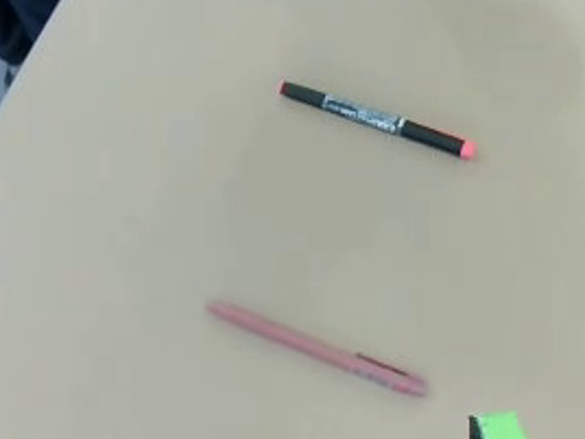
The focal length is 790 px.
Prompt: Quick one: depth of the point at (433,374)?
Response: About 45.5 centimeters from the camera.

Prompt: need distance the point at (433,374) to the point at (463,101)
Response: Roughly 18.1 centimeters.

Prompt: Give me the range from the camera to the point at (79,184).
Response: I'd estimate 52.6 centimeters.

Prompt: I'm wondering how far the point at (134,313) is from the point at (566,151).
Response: It's about 29.6 centimeters.

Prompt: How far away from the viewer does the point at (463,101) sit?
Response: The point at (463,101) sits about 51.4 centimeters away.

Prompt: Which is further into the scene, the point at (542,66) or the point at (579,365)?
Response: Looks like the point at (542,66).

